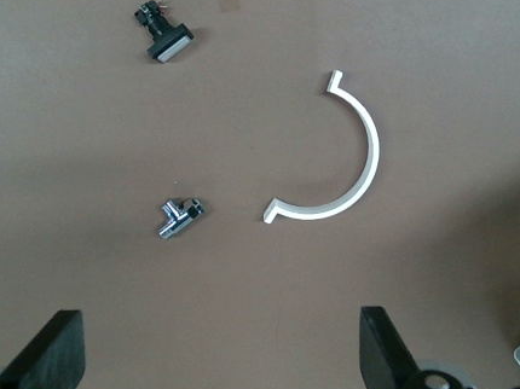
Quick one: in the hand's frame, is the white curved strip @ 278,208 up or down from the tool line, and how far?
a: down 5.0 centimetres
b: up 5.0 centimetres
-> a
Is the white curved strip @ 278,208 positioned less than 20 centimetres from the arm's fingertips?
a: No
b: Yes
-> a
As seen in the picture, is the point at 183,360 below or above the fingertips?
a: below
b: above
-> a
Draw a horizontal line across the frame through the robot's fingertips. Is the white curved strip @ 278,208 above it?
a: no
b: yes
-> b
